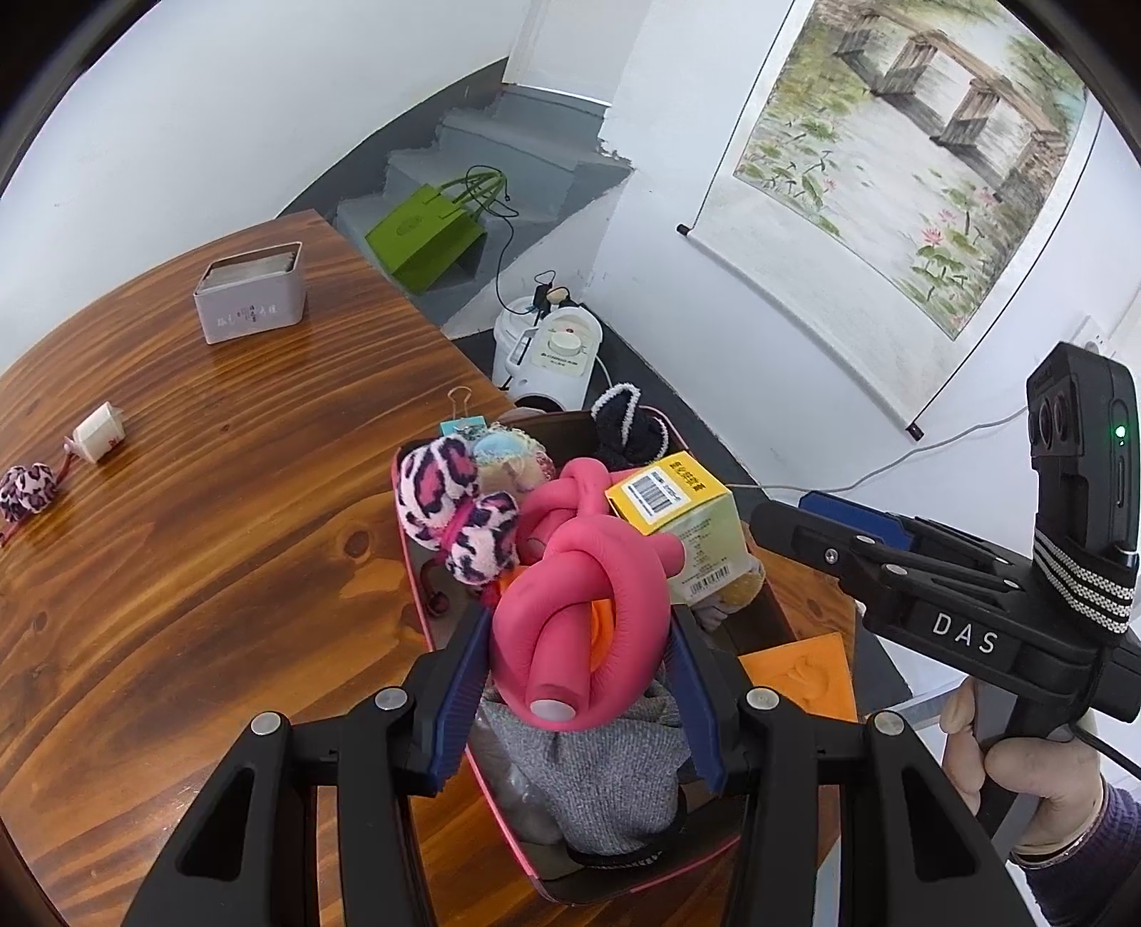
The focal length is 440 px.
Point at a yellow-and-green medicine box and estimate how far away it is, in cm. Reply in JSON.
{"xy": [678, 521], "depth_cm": 17.4}
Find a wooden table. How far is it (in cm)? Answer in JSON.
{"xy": [215, 535], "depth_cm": 21.3}
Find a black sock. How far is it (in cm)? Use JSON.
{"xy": [632, 425], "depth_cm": 26.6}
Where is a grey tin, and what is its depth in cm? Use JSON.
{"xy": [250, 300], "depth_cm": 28.8}
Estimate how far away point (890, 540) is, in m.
0.162
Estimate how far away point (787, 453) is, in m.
1.053
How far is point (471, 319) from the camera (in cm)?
120.0
